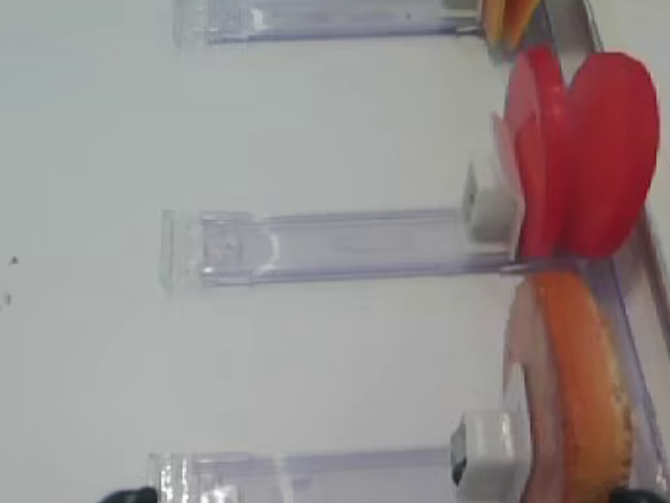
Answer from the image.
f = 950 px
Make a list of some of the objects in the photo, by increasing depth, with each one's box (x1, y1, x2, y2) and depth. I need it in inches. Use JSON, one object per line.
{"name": "red toy tomato slice", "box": [503, 47, 573, 258], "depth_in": 13.4}
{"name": "red toy tomato slice", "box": [559, 52, 660, 258], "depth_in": 13.4}
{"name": "clear plastic rail", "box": [159, 208, 517, 289], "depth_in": 15.7}

